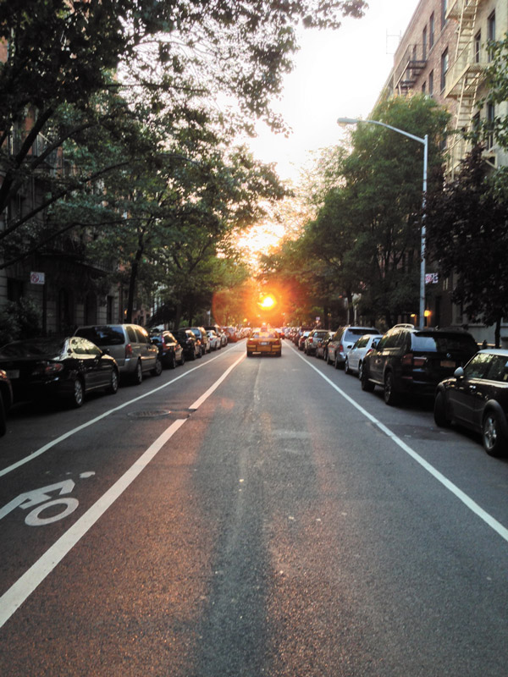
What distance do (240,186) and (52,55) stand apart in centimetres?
790

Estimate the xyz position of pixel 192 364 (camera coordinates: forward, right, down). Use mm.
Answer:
(26594, -2800, 1178)

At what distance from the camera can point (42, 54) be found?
897 cm

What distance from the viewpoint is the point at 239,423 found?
9977mm

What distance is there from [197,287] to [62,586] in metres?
36.8

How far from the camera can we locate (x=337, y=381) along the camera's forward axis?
18500 millimetres

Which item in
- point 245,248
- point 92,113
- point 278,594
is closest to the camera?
point 278,594

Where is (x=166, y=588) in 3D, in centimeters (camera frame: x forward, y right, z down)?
(367, -55, 157)

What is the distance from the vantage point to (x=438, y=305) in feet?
108

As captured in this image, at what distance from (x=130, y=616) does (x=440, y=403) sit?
25.9 feet

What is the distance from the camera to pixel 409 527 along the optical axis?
4859 mm

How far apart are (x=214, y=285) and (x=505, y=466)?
38.5 m

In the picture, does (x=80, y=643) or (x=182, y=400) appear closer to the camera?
(x=80, y=643)

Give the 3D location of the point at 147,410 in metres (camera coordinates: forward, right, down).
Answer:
(11.58, -2.11, 1.42)

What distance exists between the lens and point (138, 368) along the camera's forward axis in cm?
1731

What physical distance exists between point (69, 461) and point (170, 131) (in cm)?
896

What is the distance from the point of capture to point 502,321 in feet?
73.9

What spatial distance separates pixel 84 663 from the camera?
2.85 metres

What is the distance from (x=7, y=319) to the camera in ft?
61.9

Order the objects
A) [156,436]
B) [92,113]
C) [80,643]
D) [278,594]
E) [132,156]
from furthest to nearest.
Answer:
[132,156] → [92,113] → [156,436] → [278,594] → [80,643]

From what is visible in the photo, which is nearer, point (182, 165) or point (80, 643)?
point (80, 643)

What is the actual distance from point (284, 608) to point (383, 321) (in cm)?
3708

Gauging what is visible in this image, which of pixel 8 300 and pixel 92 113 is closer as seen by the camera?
pixel 92 113
